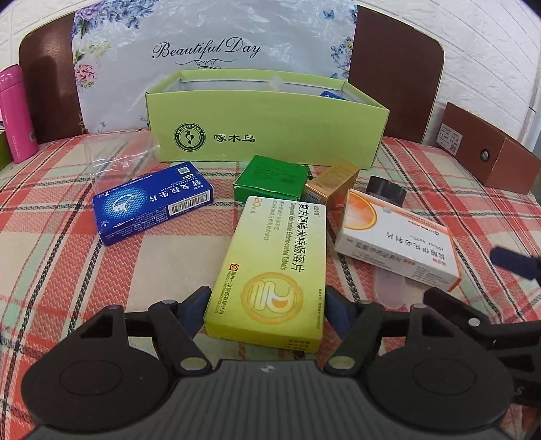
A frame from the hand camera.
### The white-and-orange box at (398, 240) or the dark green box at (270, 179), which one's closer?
white-and-orange box

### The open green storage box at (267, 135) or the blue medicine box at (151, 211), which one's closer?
blue medicine box

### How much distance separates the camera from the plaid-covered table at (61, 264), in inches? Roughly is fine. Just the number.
6

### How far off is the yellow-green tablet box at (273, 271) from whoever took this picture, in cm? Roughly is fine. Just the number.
14

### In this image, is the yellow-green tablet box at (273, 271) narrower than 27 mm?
No.

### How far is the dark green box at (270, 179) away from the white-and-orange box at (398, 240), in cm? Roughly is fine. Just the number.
13

